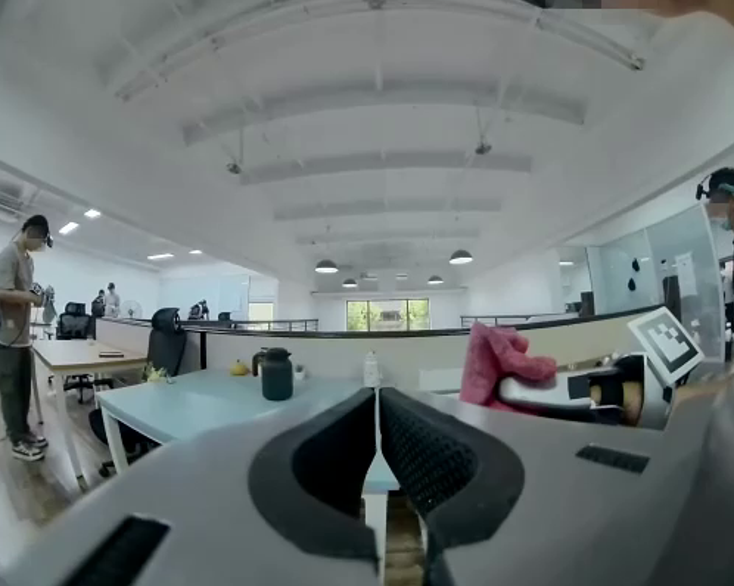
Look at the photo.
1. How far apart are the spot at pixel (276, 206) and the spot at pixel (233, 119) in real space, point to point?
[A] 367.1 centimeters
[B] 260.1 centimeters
[B]
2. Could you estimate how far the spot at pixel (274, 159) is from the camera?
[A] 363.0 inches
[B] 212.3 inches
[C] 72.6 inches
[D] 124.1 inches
[D]
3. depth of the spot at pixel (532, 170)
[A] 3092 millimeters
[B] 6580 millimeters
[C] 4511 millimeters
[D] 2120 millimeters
[A]
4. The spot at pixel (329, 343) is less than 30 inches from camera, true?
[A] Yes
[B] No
[B]
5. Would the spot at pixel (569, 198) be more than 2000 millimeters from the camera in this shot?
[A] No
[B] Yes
[B]
